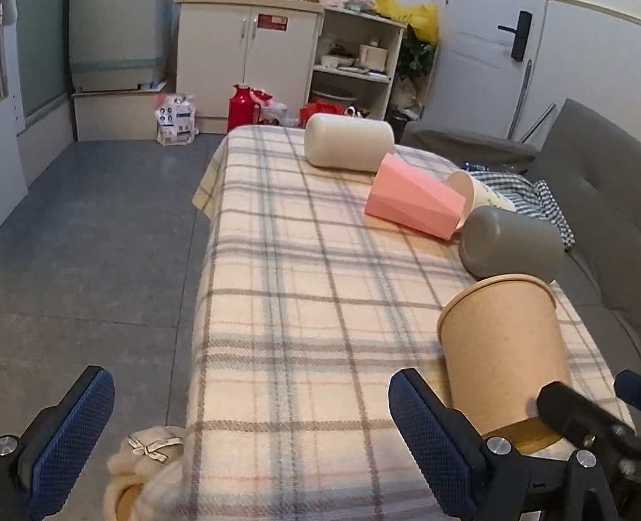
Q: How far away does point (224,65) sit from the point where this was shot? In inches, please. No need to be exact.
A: 63 in
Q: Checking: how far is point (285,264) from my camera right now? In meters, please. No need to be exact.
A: 0.28 m
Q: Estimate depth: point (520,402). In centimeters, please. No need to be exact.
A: 15 cm
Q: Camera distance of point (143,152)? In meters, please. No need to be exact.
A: 1.53 m
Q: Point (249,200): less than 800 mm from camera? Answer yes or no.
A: Yes
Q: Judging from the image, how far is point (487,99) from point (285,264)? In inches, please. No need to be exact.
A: 68 in
